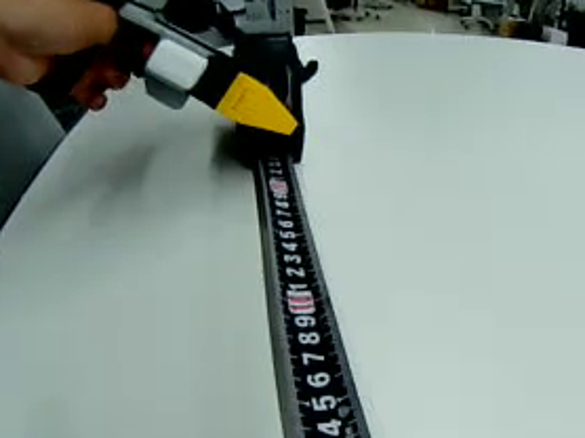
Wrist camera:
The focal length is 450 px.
Which of the point at <430, 321> or the blade seen at <318, 365> is the shorter distance from the camera? Reply in plain English.
=> It's the blade seen at <318, 365>.
How far away does the point at <226, 135> sit from the point where this was shot? Reply in plain English.
=> Estimated at 364mm.
Need depth of the point at <173, 287> from the camera. Reply in plain English.
=> Estimated at 214mm.
Camera distance of the point at <434, 5>? Reply in plain English.
=> Approximately 4827mm.
Camera-to-point at <428, 287> range? Reply in plain English.
=> 195mm from the camera.
How far is the point at <226, 135> away from the blade seen at <318, 365>? Reply in plain English.
=> Just about 256mm.
